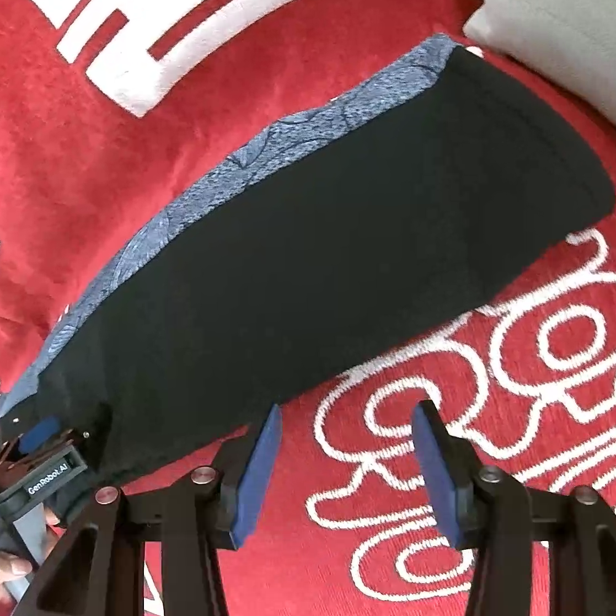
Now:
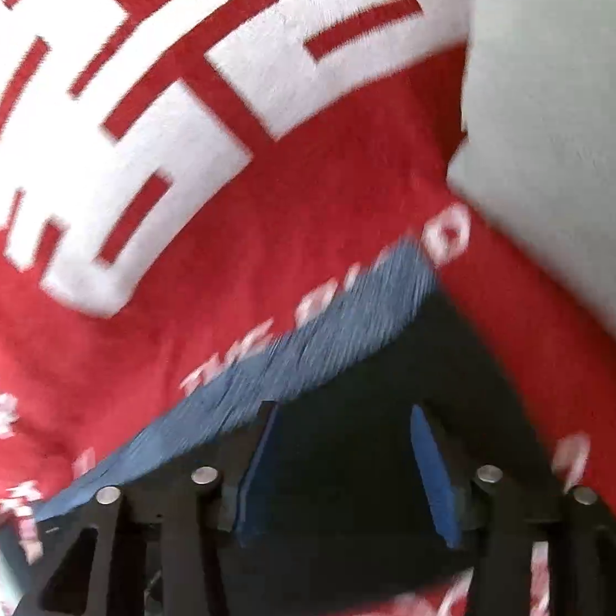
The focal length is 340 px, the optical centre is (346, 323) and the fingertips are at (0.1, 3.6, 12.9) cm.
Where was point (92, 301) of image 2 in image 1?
[129, 94]
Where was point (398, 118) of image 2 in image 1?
out of view
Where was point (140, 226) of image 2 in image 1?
[200, 26]
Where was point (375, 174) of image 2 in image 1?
[406, 21]
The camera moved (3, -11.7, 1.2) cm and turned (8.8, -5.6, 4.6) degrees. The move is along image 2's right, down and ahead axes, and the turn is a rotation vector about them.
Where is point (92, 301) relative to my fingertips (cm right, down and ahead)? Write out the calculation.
Same point in image 1: (129, 94)
Lens distortion: too large to triangulate
Estimated depth: about 20.9 cm
Right of the camera: about -19.6 cm
Down from the camera: about -1.7 cm
Offset = (right, down, depth) - fingertips = (-19.6, -1.7, 20.9) - (0.1, 3.6, 12.9) = (-19.7, -5.3, 8.0) cm
If I closed now, would that point be between the fingertips? no
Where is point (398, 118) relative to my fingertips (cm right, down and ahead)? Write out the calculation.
Same point in image 1: out of view, so can't triangulate
Estimated depth: about 17.5 cm
Right of the camera: about 3.1 cm
Down from the camera: about -12.3 cm
Offset = (right, down, depth) - fingertips = (3.1, -12.3, 17.5) - (0.1, 3.6, 12.9) = (3.0, -15.9, 4.6) cm
If I closed now, would that point be between the fingertips? no
